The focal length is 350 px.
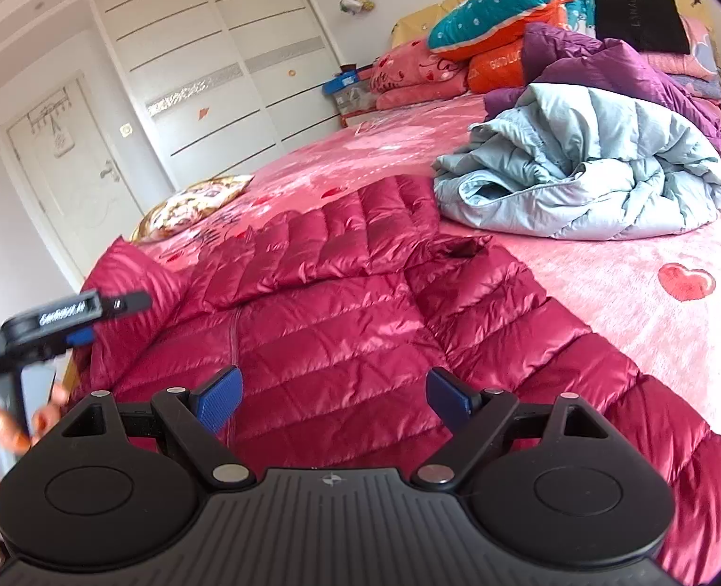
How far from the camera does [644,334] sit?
0.194 m

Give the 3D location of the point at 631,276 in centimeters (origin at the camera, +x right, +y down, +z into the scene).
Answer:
(24.4, -1.5, 24.5)

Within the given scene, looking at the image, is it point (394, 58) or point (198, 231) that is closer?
point (198, 231)

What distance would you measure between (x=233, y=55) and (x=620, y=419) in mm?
2850

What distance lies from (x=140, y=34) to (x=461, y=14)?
7.191 feet

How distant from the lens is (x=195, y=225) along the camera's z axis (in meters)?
0.833

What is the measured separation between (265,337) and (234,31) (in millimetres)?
2743

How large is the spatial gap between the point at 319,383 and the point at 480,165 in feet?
1.112

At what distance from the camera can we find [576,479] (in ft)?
0.164

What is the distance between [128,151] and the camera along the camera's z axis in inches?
89.43

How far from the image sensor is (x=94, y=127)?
2.022 metres

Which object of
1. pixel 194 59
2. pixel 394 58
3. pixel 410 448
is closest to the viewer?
pixel 410 448

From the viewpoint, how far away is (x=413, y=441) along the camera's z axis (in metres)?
0.183

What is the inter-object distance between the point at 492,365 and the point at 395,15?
243.5 cm

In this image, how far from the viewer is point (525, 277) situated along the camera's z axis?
25.1cm

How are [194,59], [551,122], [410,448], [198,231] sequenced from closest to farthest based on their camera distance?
[410,448] → [551,122] → [198,231] → [194,59]

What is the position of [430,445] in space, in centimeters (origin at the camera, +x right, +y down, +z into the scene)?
(3.9, 8.4, 17.7)

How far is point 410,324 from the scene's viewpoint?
284mm

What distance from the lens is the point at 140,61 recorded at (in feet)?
5.548

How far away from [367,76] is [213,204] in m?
1.900

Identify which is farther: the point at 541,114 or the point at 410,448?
the point at 541,114

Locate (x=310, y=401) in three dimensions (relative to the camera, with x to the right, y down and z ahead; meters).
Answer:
(-0.034, 0.074, 0.230)

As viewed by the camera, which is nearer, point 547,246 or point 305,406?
point 305,406
